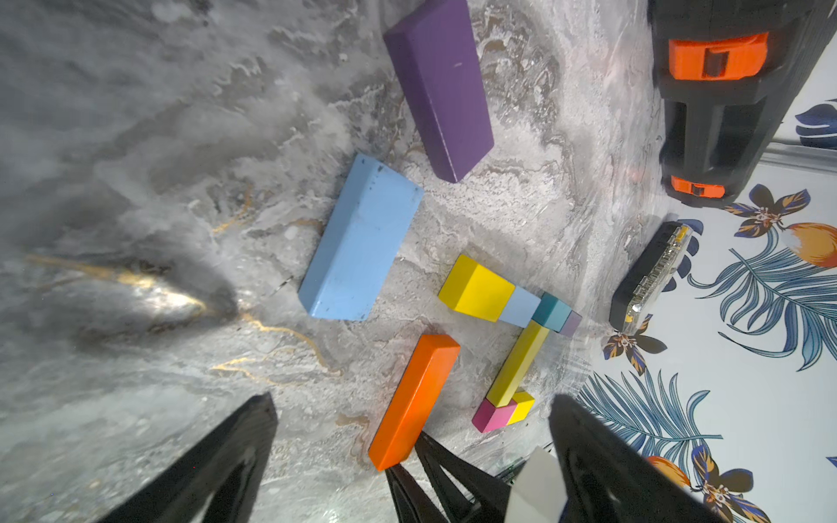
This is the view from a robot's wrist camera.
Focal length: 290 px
What's the along-axis gap between the gripper tips and the purple block seen at [431, 48]? Roughly is fine. -> about 56 millimetres
Teleop check — nudging the hand 54 millimetres forward, would it still be short of the magenta block seen at [492, 416]? Write 1 for yes and 0 for no. -> 1
Please tell me the depth of the small yellow block seen at [521, 407] as seen from the camera. Roughly is fine. -> about 350 millimetres
State the up/down offset of the magenta block seen at [492, 416] from the gripper's pointing line in the gripper's frame. Roughly is fine. -> down 186 millimetres
how far is the purple block seen at [431, 48] off the gripper centerline, left or right? Roughly is fine. -> right 7 millimetres
How far should you strafe to line up with the small yellow block seen at [521, 407]? Roughly is fine. -> right 132 millimetres
In the wrist-mounted camera's picture, how far above or below the tool's aim does the purple block seen at [431, 48] appear? Roughly is fine. -> up 100 millimetres
